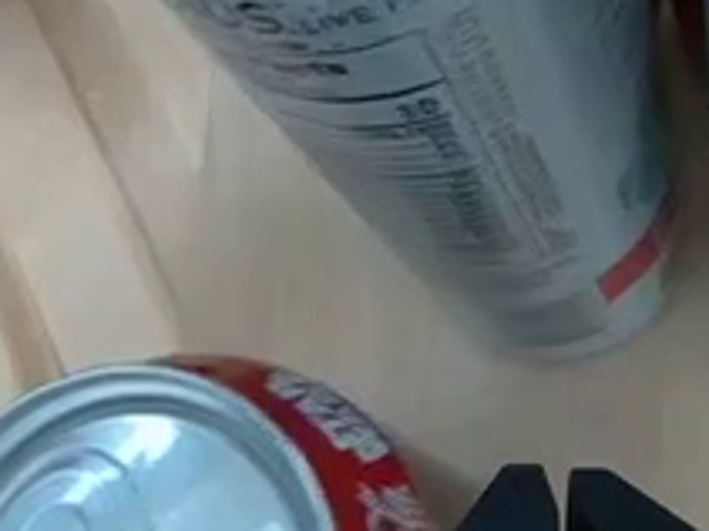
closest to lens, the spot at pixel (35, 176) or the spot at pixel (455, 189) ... the spot at pixel (455, 189)
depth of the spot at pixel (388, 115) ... 12.6cm
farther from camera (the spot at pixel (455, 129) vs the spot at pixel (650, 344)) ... the spot at pixel (650, 344)
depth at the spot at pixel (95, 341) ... 45.2cm
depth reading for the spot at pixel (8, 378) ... 46.1cm
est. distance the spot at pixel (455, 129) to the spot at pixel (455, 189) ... 1.6cm
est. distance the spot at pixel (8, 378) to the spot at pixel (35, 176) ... 8.9cm
